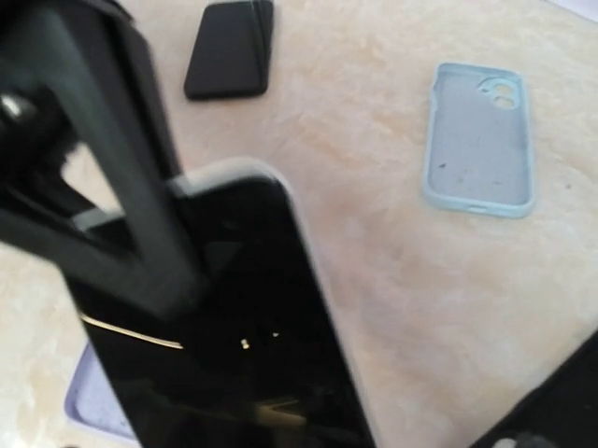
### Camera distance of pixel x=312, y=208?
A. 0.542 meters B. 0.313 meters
B. 0.313 meters

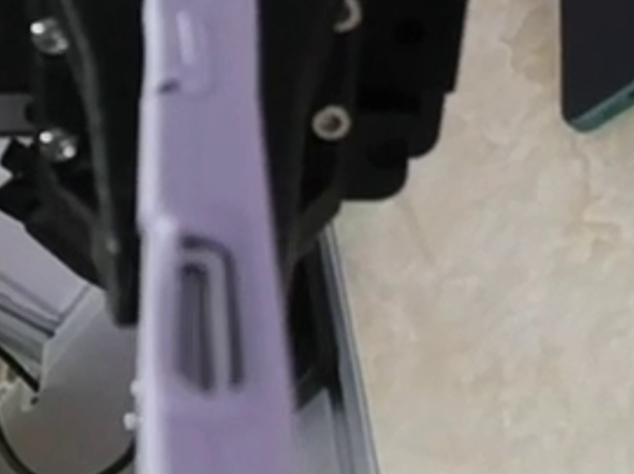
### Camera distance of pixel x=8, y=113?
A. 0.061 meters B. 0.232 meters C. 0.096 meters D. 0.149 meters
B. 0.232 meters

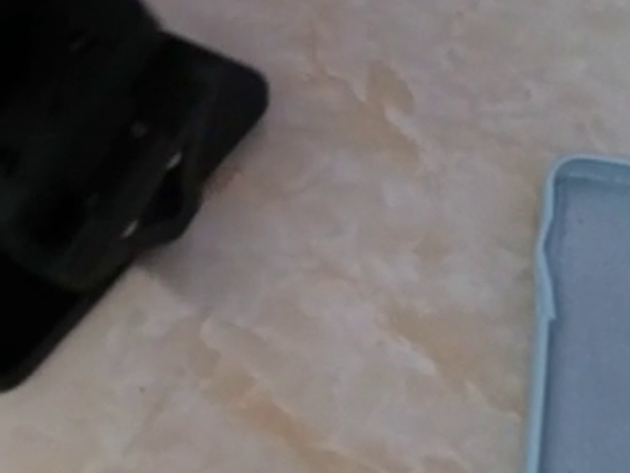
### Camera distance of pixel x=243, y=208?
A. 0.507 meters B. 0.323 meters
B. 0.323 meters

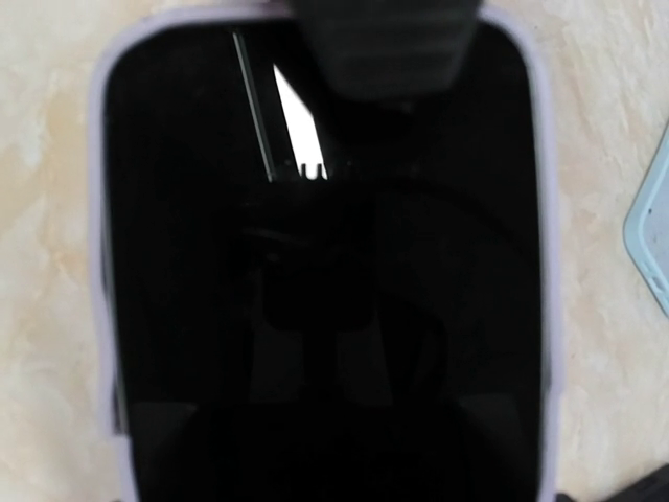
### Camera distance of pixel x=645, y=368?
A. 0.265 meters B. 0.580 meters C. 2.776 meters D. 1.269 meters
A. 0.265 meters

